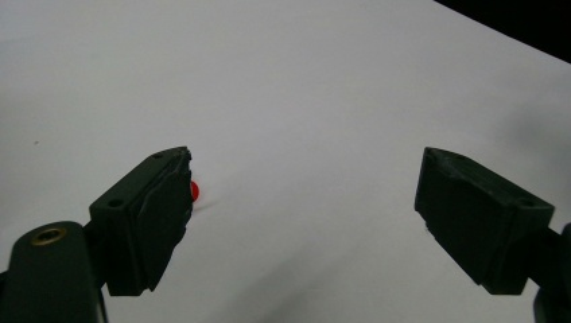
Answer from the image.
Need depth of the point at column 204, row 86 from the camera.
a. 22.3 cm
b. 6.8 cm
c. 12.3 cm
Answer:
a
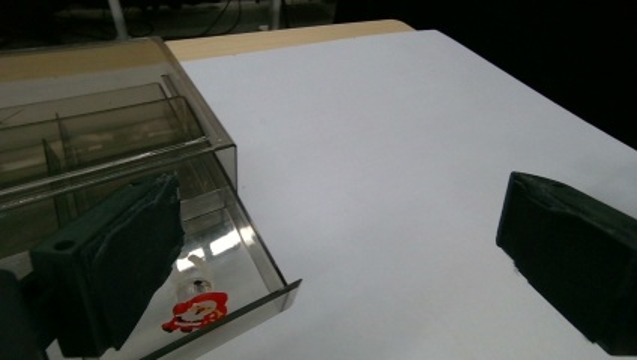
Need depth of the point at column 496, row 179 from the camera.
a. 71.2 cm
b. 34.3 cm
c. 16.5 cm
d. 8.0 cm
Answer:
b
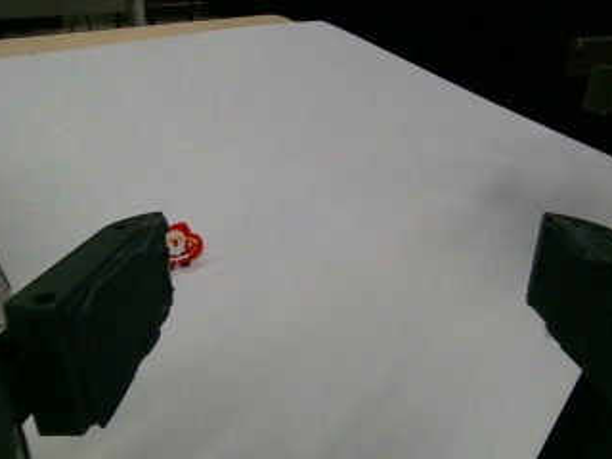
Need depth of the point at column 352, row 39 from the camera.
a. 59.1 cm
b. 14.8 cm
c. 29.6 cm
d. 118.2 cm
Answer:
a
